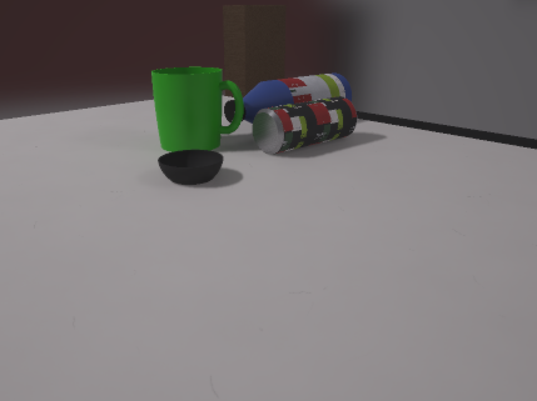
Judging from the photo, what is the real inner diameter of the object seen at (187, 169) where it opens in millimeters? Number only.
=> 61
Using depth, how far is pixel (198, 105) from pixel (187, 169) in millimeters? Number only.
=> 127
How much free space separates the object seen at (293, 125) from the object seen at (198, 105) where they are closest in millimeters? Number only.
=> 14
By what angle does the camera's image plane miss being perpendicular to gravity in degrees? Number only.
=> 68
